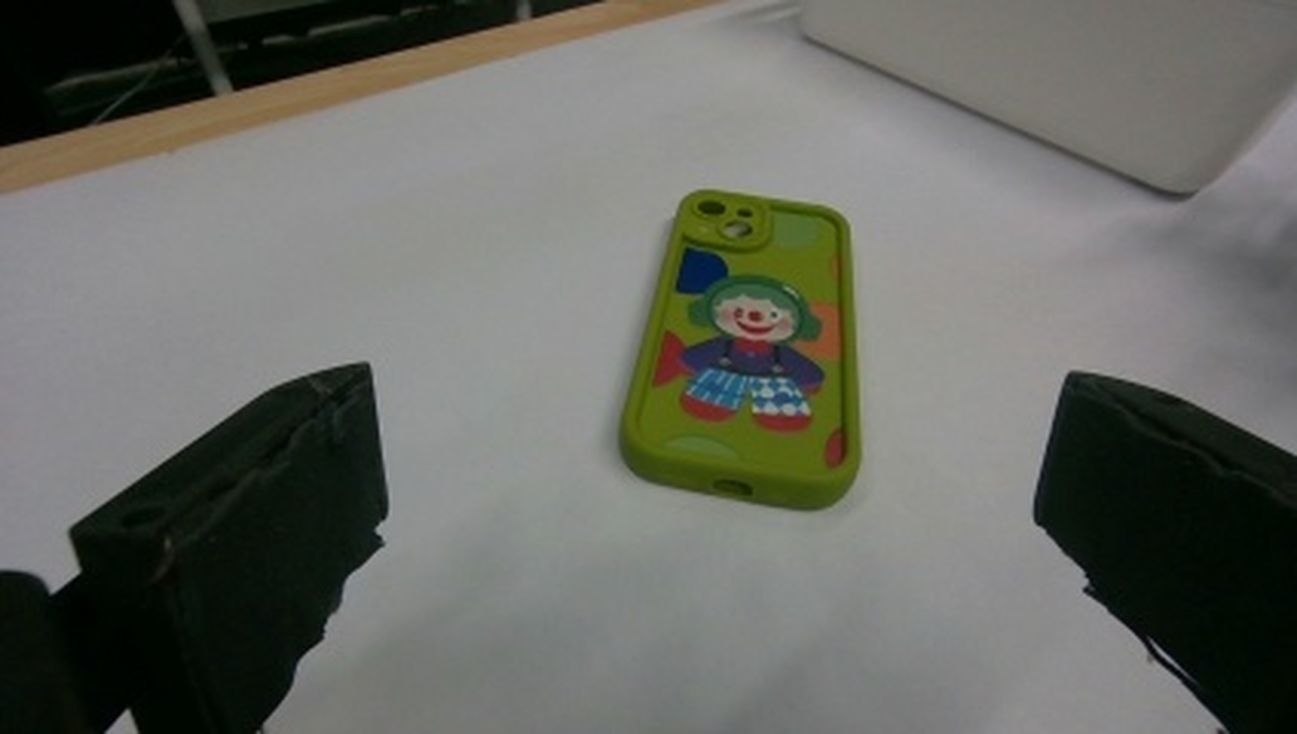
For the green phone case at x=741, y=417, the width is 7.3cm.
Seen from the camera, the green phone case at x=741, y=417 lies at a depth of 21.4cm.
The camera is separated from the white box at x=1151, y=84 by 31.5cm.
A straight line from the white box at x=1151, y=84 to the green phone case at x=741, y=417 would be 27.9cm long.
